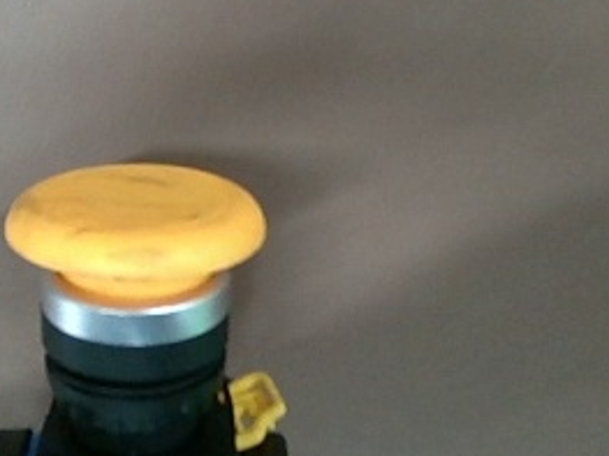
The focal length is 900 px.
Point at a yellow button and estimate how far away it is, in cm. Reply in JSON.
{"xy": [137, 237], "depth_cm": 12.9}
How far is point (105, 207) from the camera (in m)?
0.138
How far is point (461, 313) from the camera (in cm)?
17.6
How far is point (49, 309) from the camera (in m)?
0.137
